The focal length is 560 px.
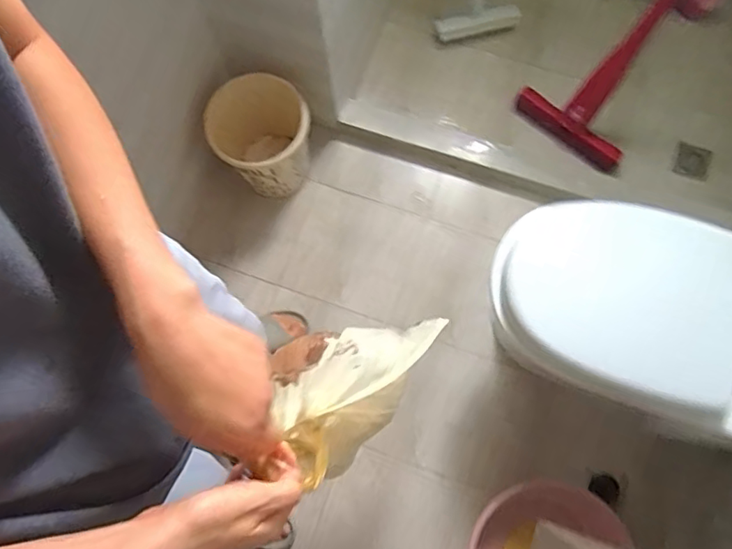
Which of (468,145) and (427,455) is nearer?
(427,455)

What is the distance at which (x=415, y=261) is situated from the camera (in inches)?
57.16

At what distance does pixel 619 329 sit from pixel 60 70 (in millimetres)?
1016

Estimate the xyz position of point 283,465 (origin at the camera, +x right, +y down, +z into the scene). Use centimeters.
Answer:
(-6.5, 15.2, 43.8)

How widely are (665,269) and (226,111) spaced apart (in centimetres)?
102.1

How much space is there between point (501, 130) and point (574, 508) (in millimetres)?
955

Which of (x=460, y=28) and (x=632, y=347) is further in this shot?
(x=460, y=28)

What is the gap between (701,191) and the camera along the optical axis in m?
1.444

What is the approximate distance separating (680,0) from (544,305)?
1.060 m

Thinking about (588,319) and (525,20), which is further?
(525,20)

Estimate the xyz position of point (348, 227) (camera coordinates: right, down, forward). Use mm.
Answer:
(-45, -125, 1474)

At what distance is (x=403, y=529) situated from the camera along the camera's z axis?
1.261 m

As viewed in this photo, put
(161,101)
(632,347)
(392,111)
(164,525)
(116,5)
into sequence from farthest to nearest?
(392,111)
(161,101)
(116,5)
(632,347)
(164,525)

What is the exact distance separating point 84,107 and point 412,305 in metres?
1.107

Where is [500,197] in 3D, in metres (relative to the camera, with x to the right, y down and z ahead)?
(0.353, -0.200, 1.456)

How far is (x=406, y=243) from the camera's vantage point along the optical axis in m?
1.467

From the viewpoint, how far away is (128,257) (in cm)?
35.0

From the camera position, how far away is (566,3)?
1631 millimetres

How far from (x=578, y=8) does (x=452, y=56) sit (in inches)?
16.10

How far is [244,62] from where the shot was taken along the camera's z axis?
127.7 centimetres

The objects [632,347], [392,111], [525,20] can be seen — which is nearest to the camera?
[632,347]

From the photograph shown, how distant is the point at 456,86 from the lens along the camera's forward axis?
5.150 ft

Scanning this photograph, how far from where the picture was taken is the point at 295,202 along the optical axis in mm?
1461
